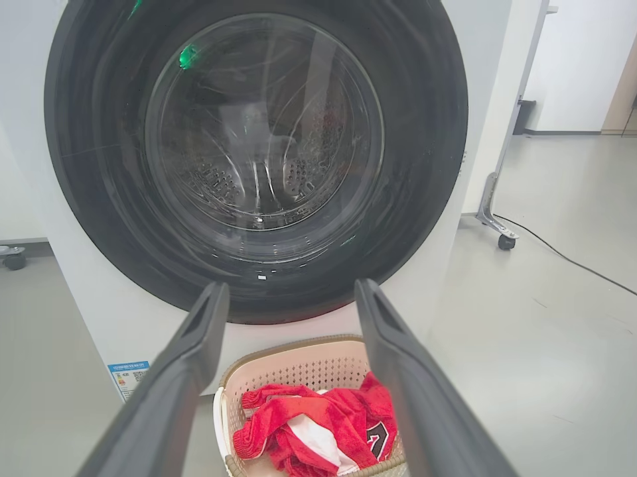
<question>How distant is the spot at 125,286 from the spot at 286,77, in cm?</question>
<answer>33.2 centimeters</answer>
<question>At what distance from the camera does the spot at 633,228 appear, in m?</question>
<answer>1.291 meters</answer>
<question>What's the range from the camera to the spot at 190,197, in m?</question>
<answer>0.401 meters</answer>
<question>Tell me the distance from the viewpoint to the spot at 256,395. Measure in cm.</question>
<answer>47.3 centimeters</answer>
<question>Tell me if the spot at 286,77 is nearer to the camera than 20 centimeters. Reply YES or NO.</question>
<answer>NO</answer>
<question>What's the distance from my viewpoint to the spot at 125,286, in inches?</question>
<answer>15.9 inches</answer>
